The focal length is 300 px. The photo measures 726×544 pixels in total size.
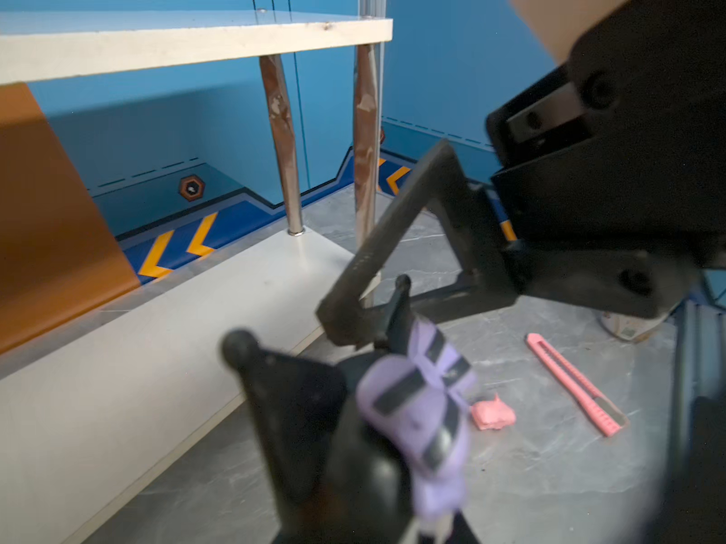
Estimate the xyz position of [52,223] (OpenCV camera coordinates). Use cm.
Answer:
(-42.9, -6.4, 43.7)

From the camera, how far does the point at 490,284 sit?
121 millimetres

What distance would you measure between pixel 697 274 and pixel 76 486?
407 mm

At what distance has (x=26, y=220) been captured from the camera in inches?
16.37

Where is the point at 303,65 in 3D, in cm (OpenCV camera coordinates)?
(-11.9, -39.0, 61.3)

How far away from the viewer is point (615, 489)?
31.5 cm

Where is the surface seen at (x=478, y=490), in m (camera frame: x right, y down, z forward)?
(0.120, 0.212, 0.316)

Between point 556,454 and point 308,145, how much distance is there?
68.7 centimetres

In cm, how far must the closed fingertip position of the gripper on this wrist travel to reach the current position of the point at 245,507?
29.4

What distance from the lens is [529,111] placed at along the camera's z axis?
9.4 centimetres

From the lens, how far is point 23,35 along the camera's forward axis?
0.426ft

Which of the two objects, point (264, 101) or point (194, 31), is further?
point (264, 101)

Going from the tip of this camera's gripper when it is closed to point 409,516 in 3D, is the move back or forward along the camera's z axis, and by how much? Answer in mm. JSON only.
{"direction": "back", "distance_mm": 37}

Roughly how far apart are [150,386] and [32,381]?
0.123 meters

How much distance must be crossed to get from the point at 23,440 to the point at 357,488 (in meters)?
0.394

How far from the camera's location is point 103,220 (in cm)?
47.8

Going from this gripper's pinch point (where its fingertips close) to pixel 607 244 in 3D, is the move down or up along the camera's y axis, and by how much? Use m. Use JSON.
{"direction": "up", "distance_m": 0.056}

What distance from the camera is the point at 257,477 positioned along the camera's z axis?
1.065 feet

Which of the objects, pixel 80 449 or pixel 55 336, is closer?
pixel 80 449

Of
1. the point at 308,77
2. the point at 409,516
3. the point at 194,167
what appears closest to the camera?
the point at 409,516

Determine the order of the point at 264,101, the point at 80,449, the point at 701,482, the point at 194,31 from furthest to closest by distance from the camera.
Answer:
the point at 264,101 > the point at 701,482 > the point at 80,449 > the point at 194,31

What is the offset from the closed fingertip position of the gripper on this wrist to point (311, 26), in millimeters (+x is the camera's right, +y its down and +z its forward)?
(-39, -214, 121)

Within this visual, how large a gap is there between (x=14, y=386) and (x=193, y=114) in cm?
40.4

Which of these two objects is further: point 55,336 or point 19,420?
point 55,336

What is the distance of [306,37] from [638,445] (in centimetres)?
51.6

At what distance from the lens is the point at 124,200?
1.602 feet

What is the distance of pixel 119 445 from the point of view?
0.937 feet
